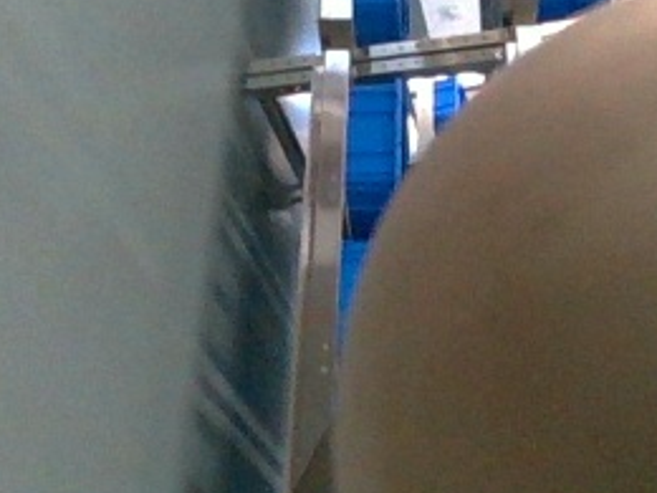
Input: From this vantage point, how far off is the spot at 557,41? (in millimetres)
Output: It's roughly 89 millimetres from the lens.
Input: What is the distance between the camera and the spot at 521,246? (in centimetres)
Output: 7.7 centimetres or so.
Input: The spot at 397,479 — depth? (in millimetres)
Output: Estimated at 81 millimetres.
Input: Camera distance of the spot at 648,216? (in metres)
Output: 0.073 metres from the camera.
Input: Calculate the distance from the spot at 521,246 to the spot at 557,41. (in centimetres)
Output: Around 2.3 centimetres.
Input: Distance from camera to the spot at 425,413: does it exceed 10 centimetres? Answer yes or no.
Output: No
